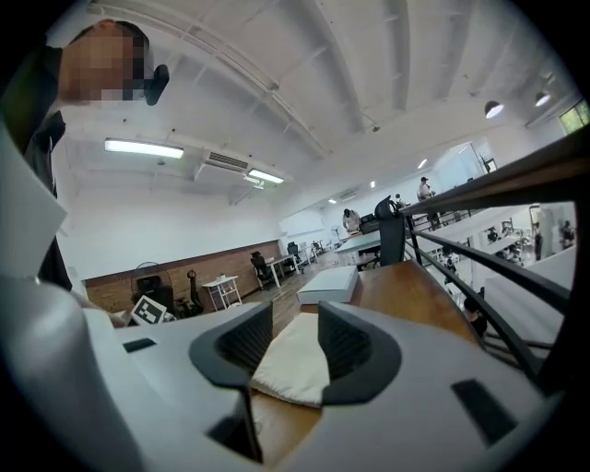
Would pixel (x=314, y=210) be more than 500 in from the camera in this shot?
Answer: no
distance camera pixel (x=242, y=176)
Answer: about 280.5 cm
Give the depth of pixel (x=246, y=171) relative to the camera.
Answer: about 277.5 cm
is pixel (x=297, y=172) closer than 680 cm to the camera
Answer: yes
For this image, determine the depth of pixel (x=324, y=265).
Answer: about 458.0 cm
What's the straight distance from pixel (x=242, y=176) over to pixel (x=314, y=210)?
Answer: about 393.6 cm
